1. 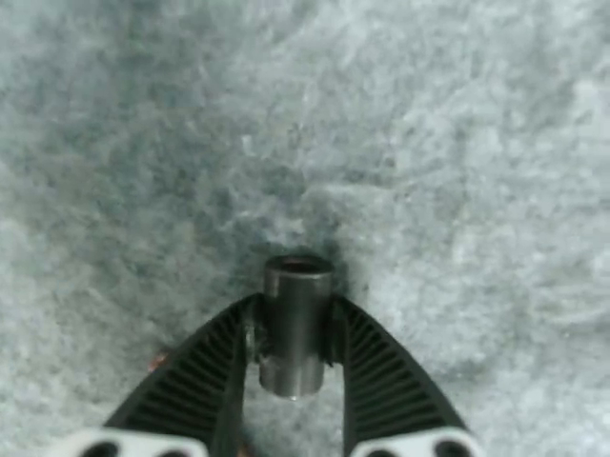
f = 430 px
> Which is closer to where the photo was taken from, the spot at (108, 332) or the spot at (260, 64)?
spot at (260, 64)
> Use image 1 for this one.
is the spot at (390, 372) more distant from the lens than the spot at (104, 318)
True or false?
False.
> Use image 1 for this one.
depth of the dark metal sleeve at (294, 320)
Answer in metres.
0.105
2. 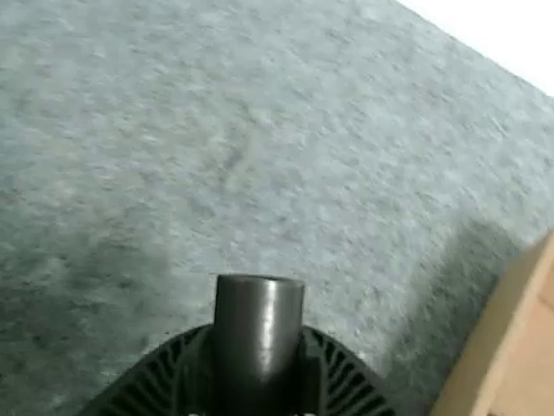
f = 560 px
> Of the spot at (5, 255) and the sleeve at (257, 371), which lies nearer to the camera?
sleeve at (257, 371)
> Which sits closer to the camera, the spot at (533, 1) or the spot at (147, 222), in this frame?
spot at (147, 222)
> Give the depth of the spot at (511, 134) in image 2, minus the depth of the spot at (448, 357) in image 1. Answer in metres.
0.220
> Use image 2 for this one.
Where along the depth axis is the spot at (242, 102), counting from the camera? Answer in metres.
0.279
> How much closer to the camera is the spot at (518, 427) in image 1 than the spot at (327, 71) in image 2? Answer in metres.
0.197
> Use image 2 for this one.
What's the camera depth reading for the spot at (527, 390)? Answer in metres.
0.232
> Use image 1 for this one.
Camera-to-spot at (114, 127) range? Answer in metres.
0.116
